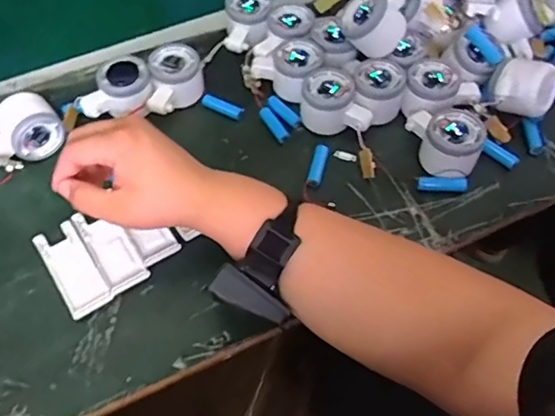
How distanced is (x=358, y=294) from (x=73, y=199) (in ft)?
0.826

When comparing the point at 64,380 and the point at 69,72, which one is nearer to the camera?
the point at 64,380

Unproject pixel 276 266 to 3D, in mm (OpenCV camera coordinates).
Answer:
(-1, 50, 463)

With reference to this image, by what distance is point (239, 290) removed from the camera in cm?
45.8

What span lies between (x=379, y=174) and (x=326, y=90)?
11.0 centimetres

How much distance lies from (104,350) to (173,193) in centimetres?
16.0

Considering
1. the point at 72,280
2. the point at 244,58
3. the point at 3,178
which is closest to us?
the point at 72,280

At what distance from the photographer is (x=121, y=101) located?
1.961 feet

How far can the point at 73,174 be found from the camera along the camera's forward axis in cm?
45.9

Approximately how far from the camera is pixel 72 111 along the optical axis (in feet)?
2.045

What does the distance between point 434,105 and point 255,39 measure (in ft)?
0.763

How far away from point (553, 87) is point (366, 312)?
1.155 ft

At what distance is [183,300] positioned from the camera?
0.512 metres

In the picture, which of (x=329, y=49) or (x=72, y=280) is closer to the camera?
(x=72, y=280)

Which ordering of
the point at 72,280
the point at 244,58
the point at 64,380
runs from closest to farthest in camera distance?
the point at 64,380 < the point at 72,280 < the point at 244,58

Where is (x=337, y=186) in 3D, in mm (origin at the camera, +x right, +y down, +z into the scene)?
(64, -23, 587)

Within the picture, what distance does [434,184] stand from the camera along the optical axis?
57.6cm

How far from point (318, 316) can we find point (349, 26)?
1.074 ft

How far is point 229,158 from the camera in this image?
2.002 feet

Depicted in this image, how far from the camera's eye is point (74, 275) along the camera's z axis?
1.710 feet

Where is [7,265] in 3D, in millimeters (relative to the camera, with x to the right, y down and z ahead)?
(-269, 57, 535)

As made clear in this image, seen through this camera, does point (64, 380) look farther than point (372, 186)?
No

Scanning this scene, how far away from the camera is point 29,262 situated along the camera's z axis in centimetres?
53.4
